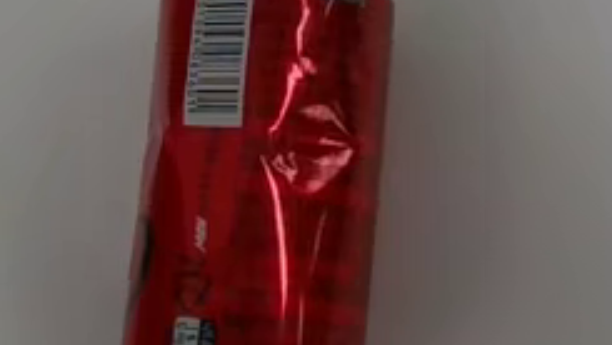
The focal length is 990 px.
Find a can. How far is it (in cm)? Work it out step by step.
Pixel: (256, 206)
Edge pixels: (141, 187), (377, 214)
Apparent size = sqrt((377 - 141)**2 + (214 - 187)**2) = 238 px
Physical size ~ 4.9 cm
Distance = focal length * physical size / apparent size = 990 * 4.9 / 238 = 20.4 cm
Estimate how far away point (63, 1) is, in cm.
26.8
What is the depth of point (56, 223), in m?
0.26
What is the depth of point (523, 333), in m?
0.22
